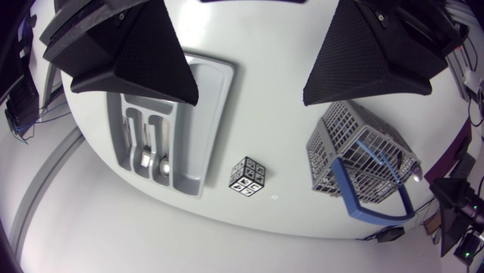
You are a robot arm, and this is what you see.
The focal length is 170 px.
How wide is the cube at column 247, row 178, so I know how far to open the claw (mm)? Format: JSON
{"result_mm": 87}
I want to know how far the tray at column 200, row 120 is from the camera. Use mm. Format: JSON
{"result_mm": 354}
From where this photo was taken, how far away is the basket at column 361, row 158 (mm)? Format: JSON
{"result_mm": 240}
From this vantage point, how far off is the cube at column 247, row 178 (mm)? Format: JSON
{"result_mm": 370}
